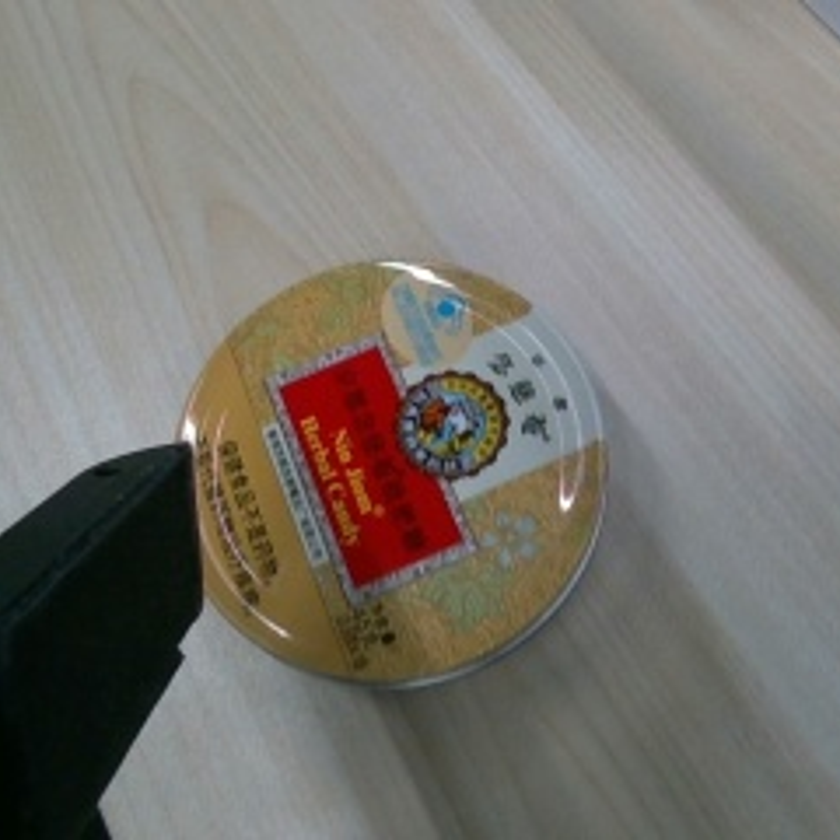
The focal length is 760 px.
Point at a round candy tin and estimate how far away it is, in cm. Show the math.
Pixel: (393, 428)
Edge pixels: (369, 262), (427, 682)
Apparent size = sqrt((427 - 369)^2 + (682 - 262)^2) = 424 px
Physical size ≈ 7.0 cm
Distance from the camera = focal length * physical size / apparent size = 760 * 7.0 / 424 = 12.5 cm
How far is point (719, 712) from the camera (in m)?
0.13
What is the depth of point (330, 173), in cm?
16.6
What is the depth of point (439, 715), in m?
0.13
